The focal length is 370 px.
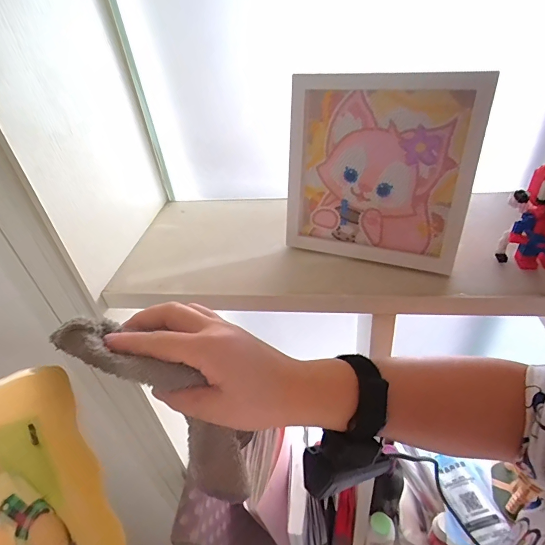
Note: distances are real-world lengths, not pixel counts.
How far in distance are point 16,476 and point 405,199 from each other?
36.5 cm

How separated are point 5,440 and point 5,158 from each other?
20.6 centimetres

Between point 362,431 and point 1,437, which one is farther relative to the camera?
point 362,431

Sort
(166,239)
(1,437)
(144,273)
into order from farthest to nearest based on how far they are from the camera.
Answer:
(166,239)
(144,273)
(1,437)

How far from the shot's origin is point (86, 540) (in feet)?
0.703

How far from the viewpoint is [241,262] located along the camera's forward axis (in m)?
0.426

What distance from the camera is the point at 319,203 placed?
0.405m

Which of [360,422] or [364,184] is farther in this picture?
[364,184]

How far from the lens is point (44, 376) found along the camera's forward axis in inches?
9.92

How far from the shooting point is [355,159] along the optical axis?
368mm

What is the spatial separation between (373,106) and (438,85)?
56 millimetres

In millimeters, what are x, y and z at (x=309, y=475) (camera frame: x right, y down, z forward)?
(29, 156, 285)

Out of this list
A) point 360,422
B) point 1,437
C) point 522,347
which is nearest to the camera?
point 1,437

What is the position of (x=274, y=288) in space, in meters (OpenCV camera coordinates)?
(0.002, 0.016, 0.376)

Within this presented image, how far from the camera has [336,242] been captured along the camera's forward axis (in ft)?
1.341

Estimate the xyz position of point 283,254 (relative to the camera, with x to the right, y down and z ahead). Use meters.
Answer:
(0.013, -0.020, 0.419)

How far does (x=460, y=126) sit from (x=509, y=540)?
1.051 feet

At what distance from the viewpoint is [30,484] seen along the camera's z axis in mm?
207

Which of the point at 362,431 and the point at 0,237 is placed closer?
the point at 362,431

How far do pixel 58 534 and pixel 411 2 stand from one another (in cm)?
53.1

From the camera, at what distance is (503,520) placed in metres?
0.775

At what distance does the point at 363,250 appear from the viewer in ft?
1.299

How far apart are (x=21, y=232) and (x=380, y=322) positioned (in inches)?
13.54
